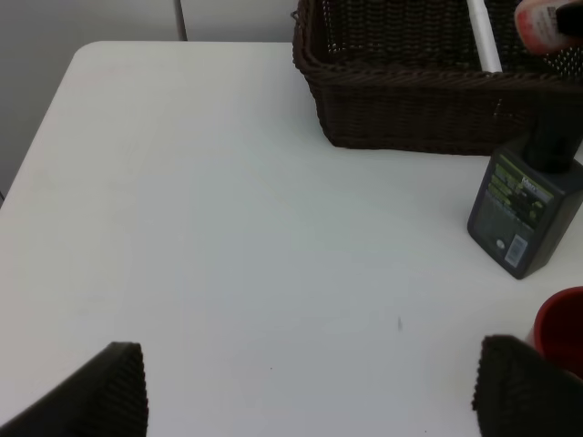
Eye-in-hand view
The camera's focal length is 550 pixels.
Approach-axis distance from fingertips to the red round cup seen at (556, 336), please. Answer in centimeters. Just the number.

21.5

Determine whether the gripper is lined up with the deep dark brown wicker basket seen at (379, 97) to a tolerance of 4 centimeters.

No.

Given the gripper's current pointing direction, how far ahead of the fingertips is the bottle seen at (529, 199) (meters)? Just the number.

0.271

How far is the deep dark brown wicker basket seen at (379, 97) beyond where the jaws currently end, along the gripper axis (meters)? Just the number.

0.392

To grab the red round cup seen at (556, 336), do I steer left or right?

right

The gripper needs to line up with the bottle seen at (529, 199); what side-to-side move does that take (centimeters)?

right: 16.6

